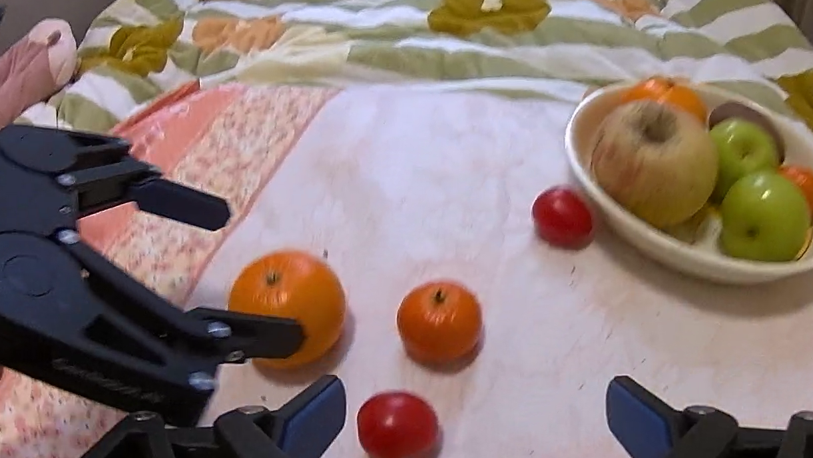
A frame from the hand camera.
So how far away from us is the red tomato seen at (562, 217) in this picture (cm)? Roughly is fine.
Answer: 27 cm, roughly.
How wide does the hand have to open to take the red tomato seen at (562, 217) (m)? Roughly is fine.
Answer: I'd put it at 0.03 m.
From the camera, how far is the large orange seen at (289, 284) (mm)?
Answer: Its depth is about 217 mm.
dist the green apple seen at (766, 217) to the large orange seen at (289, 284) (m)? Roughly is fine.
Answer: Somewhere around 0.24 m.
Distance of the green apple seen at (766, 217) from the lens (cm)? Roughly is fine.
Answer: I'd say 23 cm.
